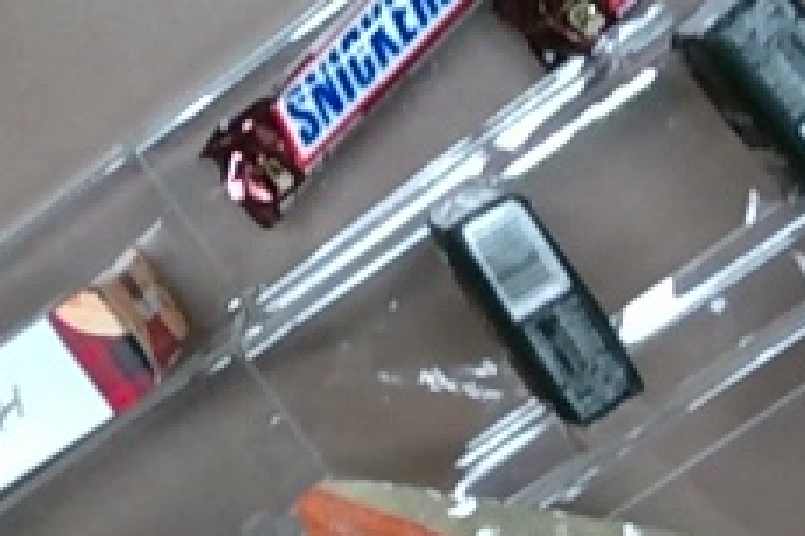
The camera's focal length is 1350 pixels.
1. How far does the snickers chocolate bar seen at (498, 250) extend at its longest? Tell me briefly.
That's around 7.7 cm.
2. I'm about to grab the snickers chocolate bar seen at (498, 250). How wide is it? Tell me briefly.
The snickers chocolate bar seen at (498, 250): about 2.9 cm.
